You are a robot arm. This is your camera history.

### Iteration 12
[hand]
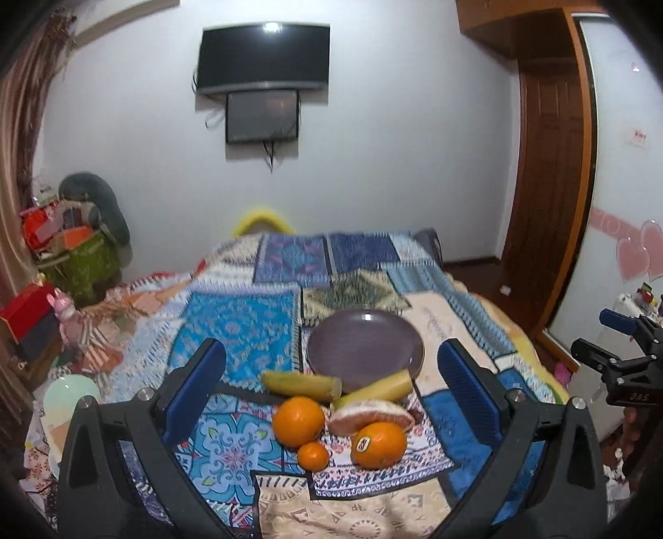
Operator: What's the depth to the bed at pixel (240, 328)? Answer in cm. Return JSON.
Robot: {"estimate_cm": 43.8}
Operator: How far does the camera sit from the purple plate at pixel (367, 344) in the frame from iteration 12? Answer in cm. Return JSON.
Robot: {"estimate_cm": 42.3}
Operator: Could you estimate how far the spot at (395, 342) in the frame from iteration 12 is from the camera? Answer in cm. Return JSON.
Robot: {"estimate_cm": 42.0}

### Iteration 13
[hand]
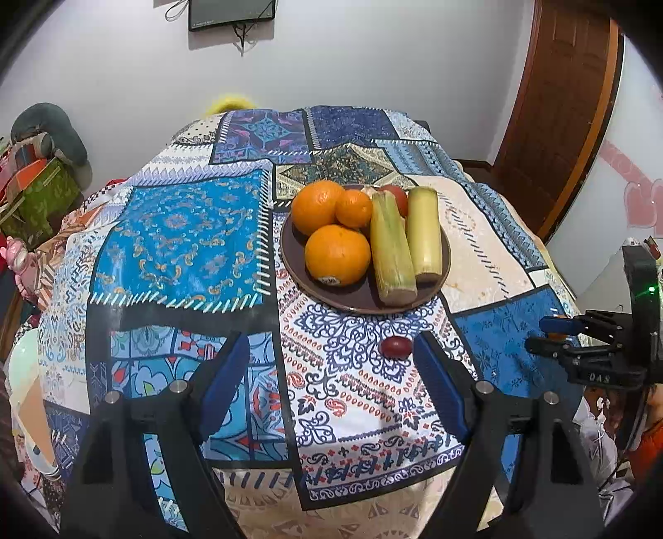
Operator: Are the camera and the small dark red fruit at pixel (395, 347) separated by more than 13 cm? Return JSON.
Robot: {"estimate": true}
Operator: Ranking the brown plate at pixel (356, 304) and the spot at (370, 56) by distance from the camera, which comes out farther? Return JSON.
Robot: {"estimate": "spot at (370, 56)"}
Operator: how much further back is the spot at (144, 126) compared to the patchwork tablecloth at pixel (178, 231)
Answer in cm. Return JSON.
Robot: {"estimate_cm": 61.5}
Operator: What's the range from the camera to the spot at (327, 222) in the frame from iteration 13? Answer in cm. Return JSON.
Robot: {"estimate_cm": 25.3}
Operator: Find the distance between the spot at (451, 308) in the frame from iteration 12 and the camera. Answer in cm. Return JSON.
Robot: {"estimate_cm": 52.0}
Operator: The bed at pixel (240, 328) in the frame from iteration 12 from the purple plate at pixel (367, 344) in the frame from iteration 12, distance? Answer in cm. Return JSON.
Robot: {"estimate_cm": 23.1}
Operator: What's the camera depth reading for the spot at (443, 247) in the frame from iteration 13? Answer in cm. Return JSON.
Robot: {"estimate_cm": 27.6}
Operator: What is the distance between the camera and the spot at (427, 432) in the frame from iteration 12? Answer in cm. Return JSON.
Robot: {"estimate_cm": 26.2}
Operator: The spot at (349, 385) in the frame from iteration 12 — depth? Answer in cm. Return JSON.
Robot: {"estimate_cm": 34.2}
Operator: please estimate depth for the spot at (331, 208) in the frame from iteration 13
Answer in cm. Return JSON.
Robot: {"estimate_cm": 25.1}
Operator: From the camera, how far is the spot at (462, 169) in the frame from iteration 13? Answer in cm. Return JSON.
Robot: {"estimate_cm": 51.4}
